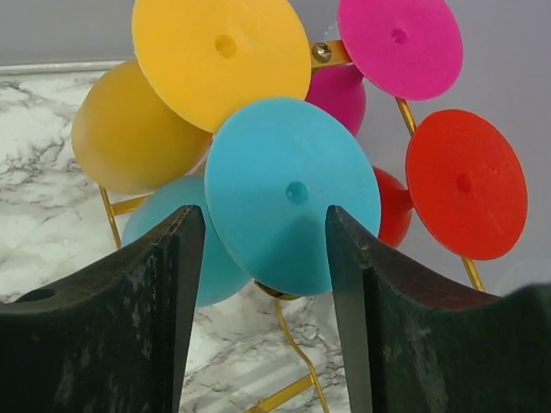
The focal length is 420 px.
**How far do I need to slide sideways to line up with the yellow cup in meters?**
0.073 to the left

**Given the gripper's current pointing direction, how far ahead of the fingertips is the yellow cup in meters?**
0.071

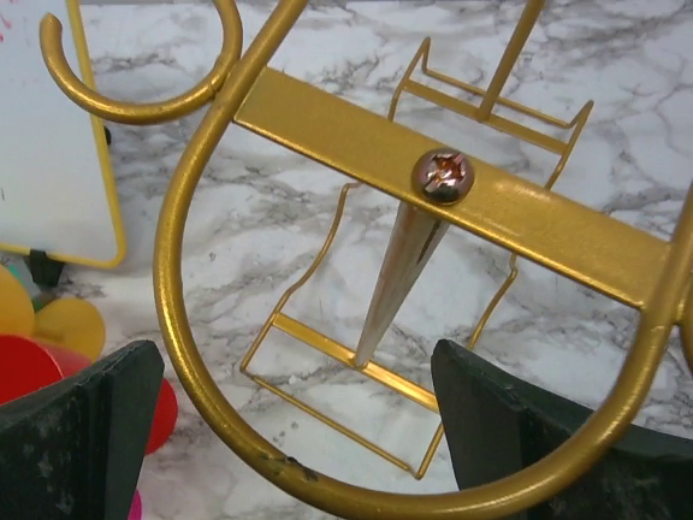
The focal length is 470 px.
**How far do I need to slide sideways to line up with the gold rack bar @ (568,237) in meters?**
0.053 to the right

